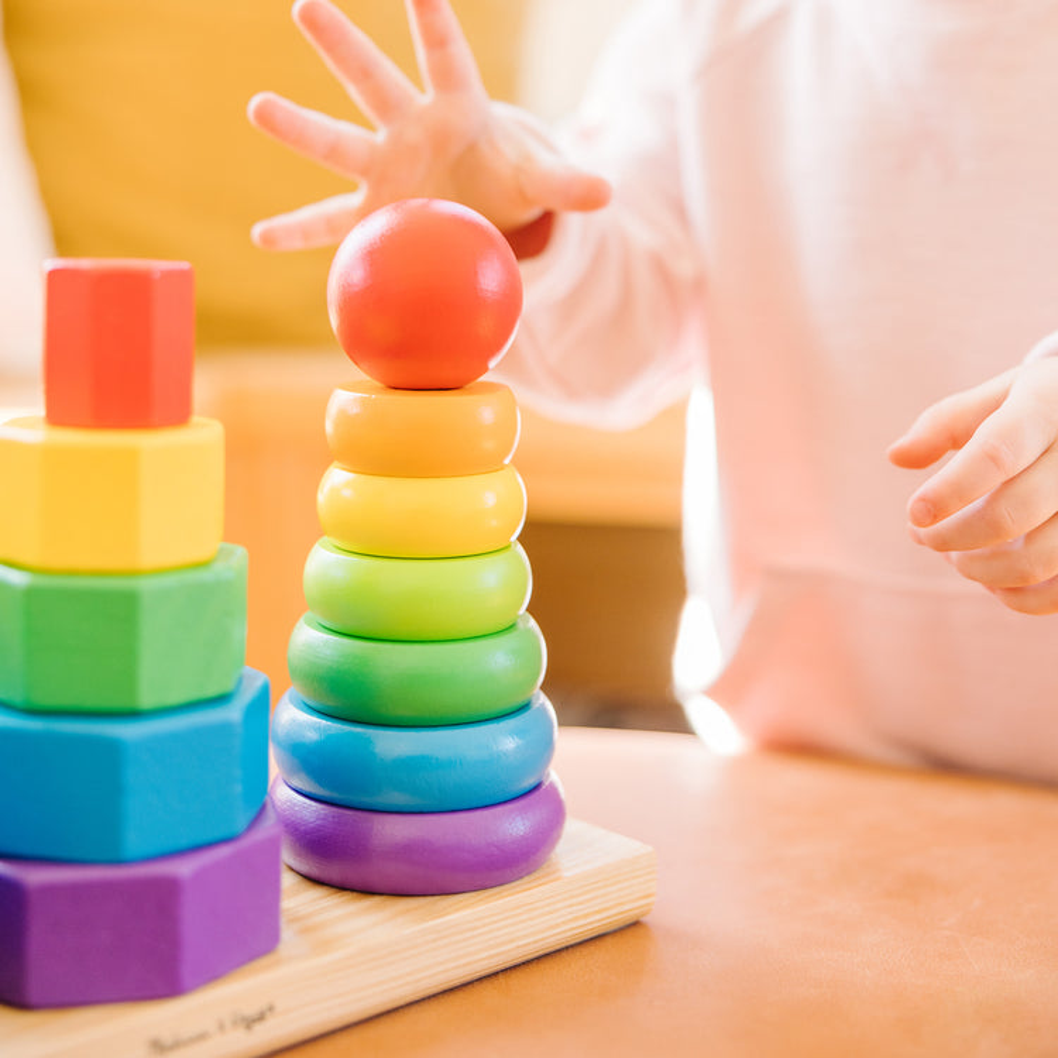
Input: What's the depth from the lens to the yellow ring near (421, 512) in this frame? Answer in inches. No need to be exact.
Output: 22 inches
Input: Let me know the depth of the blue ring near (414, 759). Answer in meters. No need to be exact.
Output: 0.57 meters
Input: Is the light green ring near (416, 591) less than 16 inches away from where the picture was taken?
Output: No
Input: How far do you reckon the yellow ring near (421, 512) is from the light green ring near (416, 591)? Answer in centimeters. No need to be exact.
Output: 2 centimeters
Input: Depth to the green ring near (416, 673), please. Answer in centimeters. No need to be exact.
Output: 57 centimeters
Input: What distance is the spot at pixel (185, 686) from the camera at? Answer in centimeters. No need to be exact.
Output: 52 centimeters
